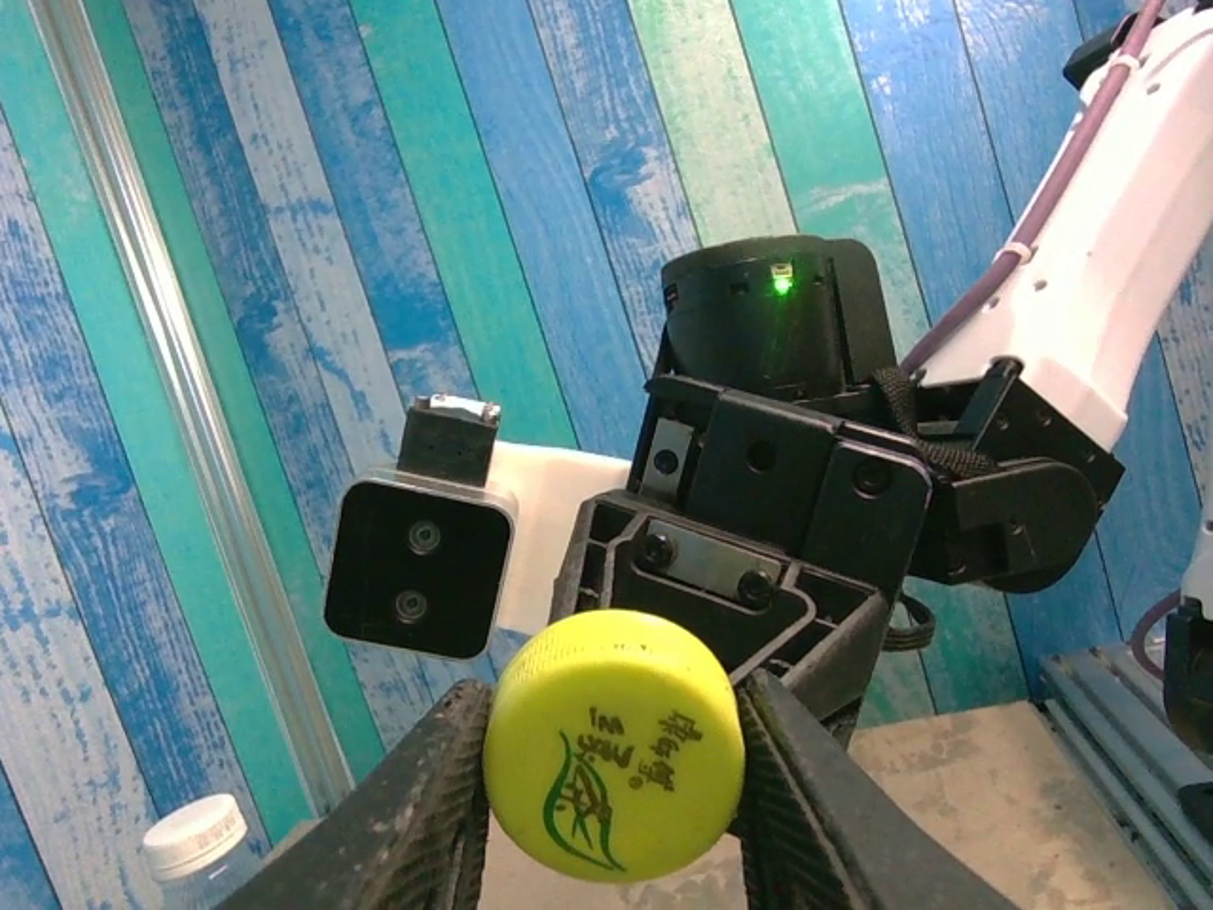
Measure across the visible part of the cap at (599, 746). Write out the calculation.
Physical span ≈ 2.8 cm
Opposite edges: (484, 746), (743, 746)
Apparent span = 743 − 484 = 259 px
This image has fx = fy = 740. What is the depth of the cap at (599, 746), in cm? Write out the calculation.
Depth = focal length × physical span / apparent span = 740 × 2.8 / 259 = 8.0 cm
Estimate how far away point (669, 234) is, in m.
0.661
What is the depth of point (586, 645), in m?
0.081
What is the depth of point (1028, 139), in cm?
58.8
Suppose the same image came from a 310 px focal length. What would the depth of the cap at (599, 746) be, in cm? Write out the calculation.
Depth = focal length × physical span / apparent span = 310 × 2.8 / 259 = 3.4 cm
